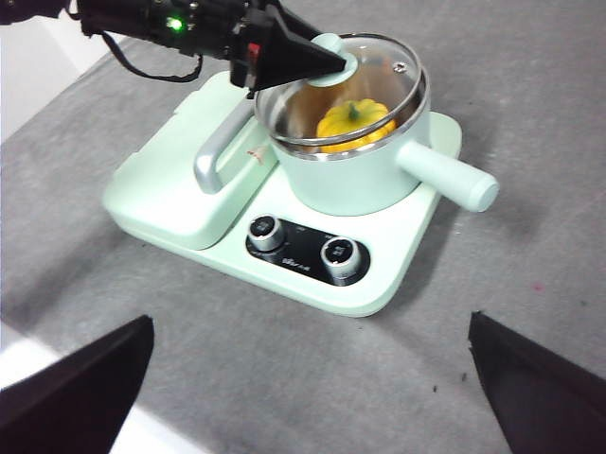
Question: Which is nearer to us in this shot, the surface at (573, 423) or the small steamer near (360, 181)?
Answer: the surface at (573, 423)

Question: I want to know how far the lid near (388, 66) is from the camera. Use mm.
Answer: 399 mm

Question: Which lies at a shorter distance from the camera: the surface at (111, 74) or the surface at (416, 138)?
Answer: the surface at (416, 138)

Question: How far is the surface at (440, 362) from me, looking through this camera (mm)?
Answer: 370 mm

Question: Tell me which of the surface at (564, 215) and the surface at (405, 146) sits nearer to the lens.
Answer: the surface at (405, 146)

